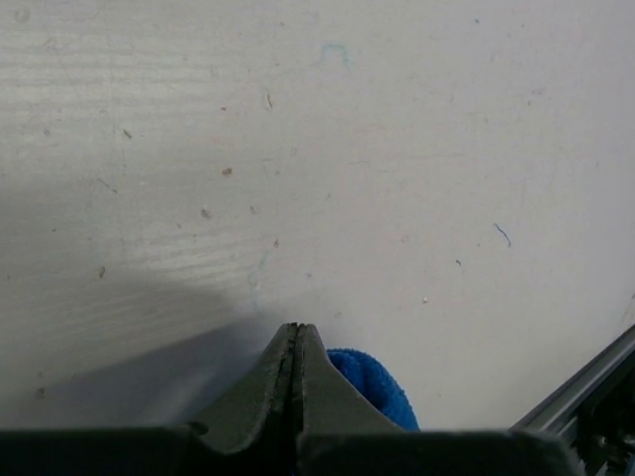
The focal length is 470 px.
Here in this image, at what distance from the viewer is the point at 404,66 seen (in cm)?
20.2

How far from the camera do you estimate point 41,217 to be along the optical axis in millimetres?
122

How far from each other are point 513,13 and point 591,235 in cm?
18.7

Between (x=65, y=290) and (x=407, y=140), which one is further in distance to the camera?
(x=407, y=140)

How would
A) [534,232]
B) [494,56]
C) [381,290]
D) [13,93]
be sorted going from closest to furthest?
[13,93] → [381,290] → [494,56] → [534,232]

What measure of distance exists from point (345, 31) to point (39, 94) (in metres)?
0.110

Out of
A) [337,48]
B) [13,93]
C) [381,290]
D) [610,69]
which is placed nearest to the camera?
[13,93]

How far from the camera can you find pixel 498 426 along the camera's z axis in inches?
11.48

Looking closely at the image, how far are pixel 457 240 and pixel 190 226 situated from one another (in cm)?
14.6

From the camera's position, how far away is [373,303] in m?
0.205

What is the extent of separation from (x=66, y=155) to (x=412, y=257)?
14.9cm

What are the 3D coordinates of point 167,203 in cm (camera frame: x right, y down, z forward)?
(-4.6, -1.0, 14.3)

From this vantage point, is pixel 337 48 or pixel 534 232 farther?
pixel 534 232

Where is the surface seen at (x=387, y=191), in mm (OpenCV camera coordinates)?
(30, -20, 204)

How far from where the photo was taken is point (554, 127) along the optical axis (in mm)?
294

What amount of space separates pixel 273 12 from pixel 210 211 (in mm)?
71

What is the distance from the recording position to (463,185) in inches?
9.39

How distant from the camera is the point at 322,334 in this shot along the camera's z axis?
0.617 ft

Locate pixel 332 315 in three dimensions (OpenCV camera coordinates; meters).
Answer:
(0.006, 0.032, 0.191)

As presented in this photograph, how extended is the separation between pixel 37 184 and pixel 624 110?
16.12 inches

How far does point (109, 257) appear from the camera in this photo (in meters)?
0.134

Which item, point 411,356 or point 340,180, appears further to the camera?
point 411,356

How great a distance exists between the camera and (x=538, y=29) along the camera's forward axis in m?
0.270
